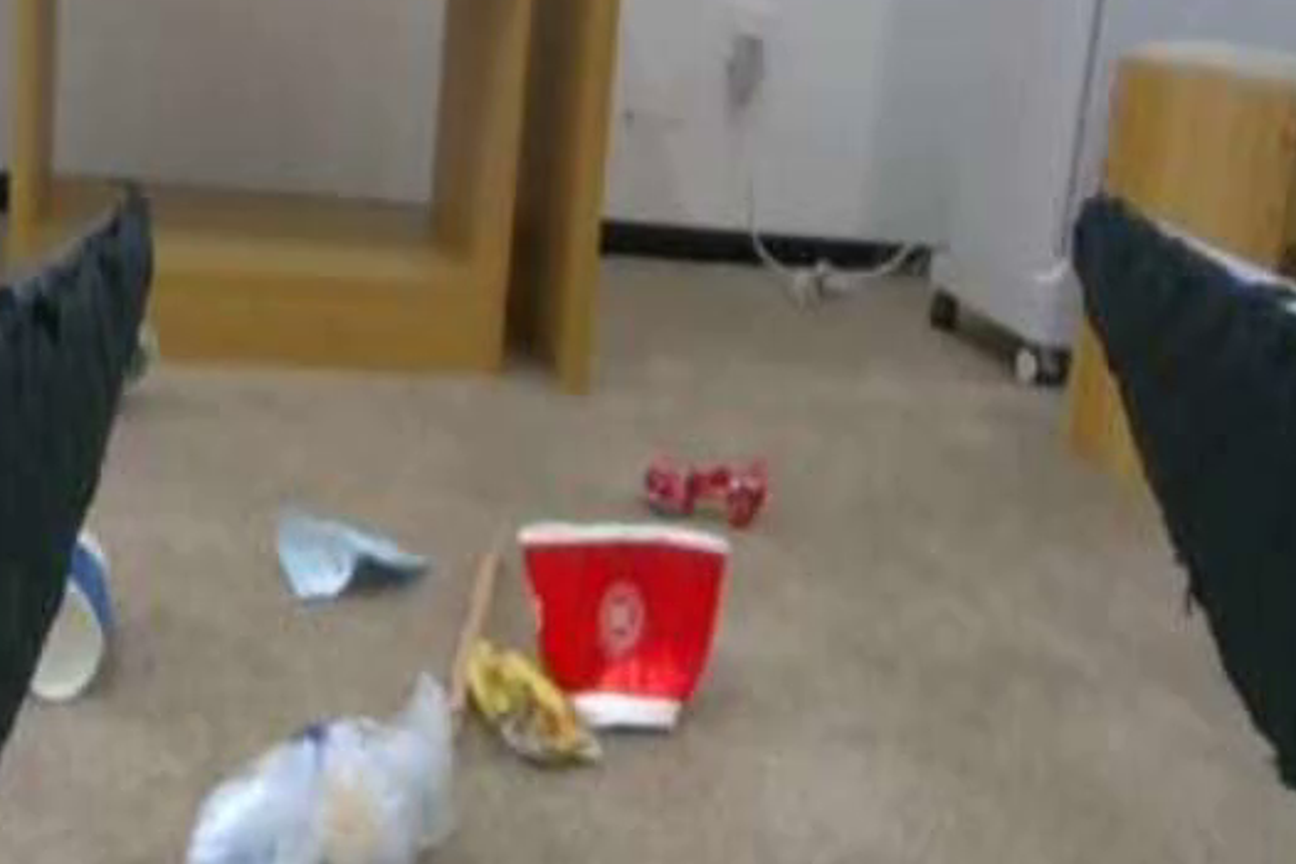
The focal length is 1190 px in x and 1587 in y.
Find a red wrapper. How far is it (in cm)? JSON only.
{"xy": [628, 598], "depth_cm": 87.8}
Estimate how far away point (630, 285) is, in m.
2.00
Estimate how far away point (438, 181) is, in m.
1.78
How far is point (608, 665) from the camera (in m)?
0.87
